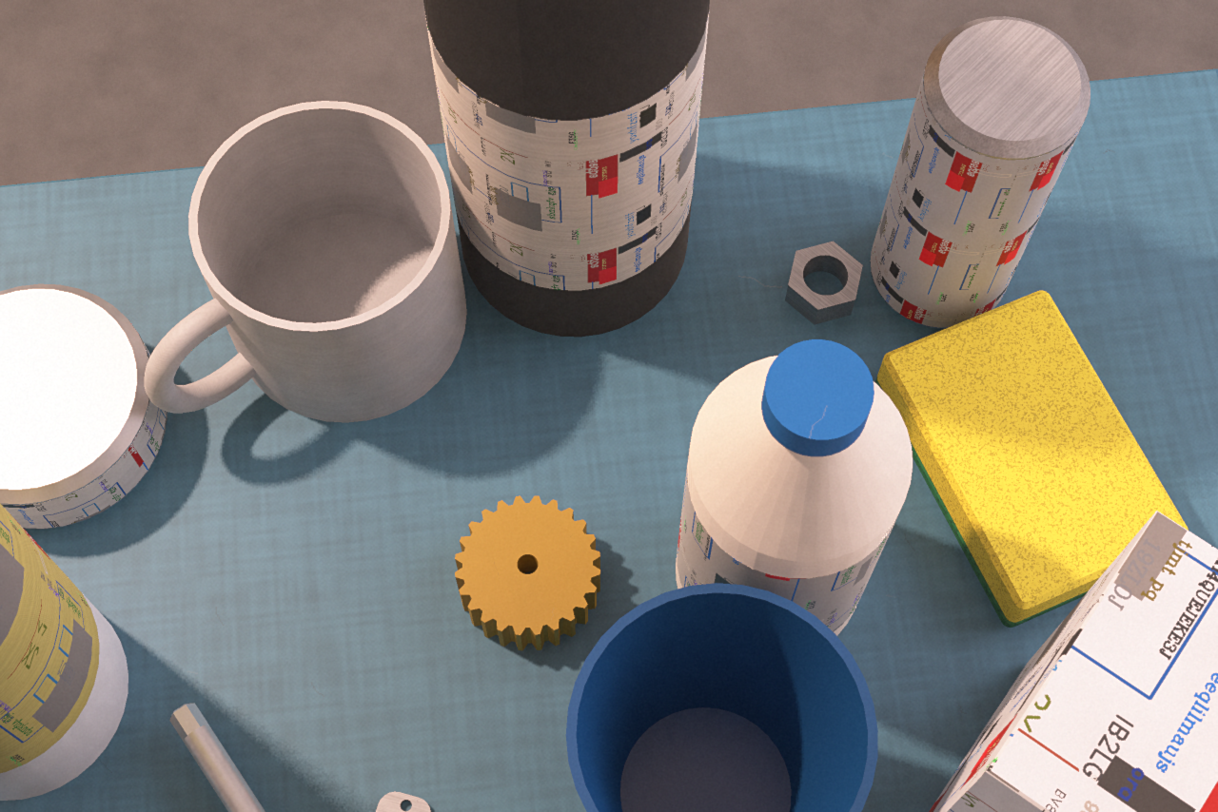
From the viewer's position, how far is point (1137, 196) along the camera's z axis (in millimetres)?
712

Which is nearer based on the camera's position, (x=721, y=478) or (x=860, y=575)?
(x=721, y=478)

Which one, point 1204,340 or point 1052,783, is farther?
point 1204,340

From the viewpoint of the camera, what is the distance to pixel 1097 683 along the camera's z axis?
18.55 inches

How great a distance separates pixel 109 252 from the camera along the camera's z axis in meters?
0.70

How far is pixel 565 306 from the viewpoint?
66.4 centimetres

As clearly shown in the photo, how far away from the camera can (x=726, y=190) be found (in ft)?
2.34

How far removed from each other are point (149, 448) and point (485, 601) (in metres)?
0.14

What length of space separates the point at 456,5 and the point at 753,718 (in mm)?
264

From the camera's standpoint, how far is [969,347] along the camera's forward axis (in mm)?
659

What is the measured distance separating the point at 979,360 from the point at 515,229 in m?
0.18

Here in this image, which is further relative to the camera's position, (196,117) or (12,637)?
(196,117)

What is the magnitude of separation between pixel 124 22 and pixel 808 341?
1184 millimetres

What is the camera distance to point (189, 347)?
2.011ft

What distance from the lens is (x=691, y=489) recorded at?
0.55 m

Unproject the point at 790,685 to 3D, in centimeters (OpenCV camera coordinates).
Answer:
(5.8, 9.0, 58.5)

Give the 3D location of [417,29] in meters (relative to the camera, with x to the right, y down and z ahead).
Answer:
(-0.163, -0.321, 1.546)
